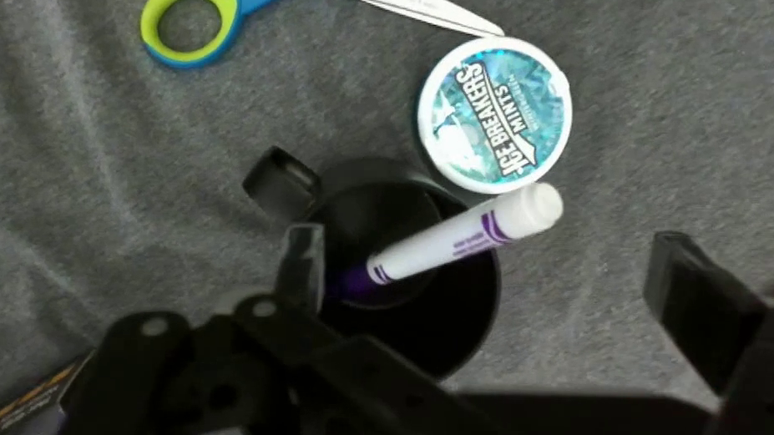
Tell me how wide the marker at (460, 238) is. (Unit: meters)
~0.014m
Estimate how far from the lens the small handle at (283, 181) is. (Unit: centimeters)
~23.6cm
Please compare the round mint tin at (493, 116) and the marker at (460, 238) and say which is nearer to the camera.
the marker
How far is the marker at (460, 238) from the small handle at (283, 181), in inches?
~2.9in
